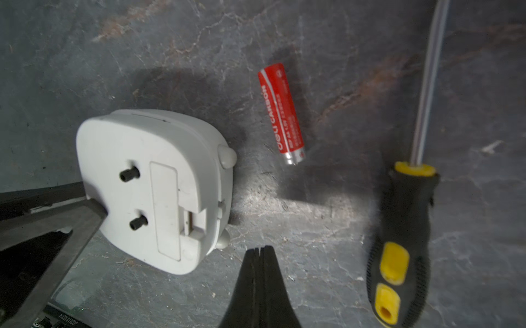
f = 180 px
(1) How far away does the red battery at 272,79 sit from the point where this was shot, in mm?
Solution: The red battery at 272,79 sits about 88 mm away.
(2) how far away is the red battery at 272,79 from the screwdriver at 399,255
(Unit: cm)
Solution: My estimate is 9.8 cm.
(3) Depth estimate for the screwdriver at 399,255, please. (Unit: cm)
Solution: Depth: 8.7 cm.
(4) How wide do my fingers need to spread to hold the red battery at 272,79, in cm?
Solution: Something like 1.3 cm.
